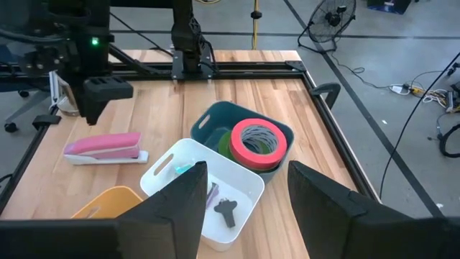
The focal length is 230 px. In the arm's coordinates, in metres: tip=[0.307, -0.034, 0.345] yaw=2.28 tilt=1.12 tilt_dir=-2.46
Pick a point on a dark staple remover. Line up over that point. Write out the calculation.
Dark staple remover: at (224, 211)
Spot straight below the gripper: below the picture
Gap right in the picture ≈ 0.002 m
Gap up in the picture ≈ 0.136 m
Picture right, in the arm's axes = (cos(yaw), sin(yaw)) = (cos(2.28), sin(2.28)) = (-0.651, 0.759)
Picture up, in the arm's axes = (-sin(yaw), cos(yaw)) = (-0.759, -0.651)
Move = gap right × picture right + gap up × picture up = 0.002 × (-0.651, 0.759) + 0.136 × (-0.759, -0.651) = (-0.105, -0.087) m
New position = tip + move = (0.307, -0.034) + (-0.105, -0.087) = (0.202, -0.121) m
Length of the move = √((-0.105)² + (-0.087)²) = 0.136 m
Lined up already (within 0.02 m)? 0.136 ≥ 0.02, so no
